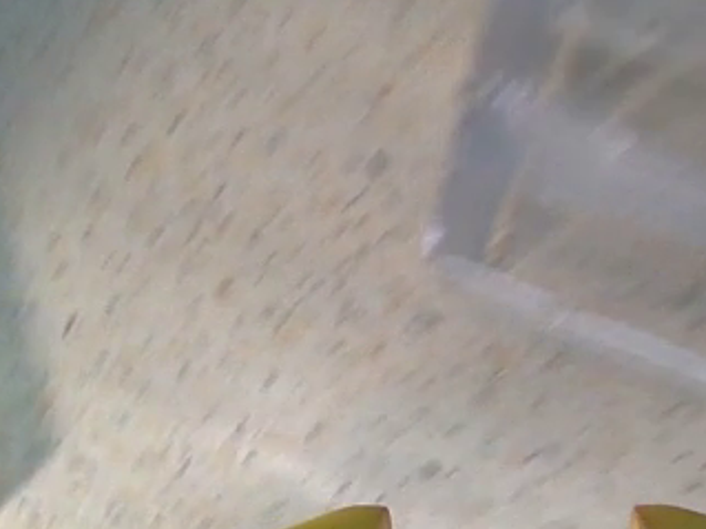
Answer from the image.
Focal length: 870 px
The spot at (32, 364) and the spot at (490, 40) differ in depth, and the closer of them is the spot at (490, 40).
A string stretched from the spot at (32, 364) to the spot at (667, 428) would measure 0.17 metres.
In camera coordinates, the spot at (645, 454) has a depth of 0.19 metres.
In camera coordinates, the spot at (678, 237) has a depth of 0.18 metres.
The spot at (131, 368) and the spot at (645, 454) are 0.13 metres apart.
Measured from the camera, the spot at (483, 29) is 0.19 metres away.
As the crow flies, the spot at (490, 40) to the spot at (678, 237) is 0.06 metres.
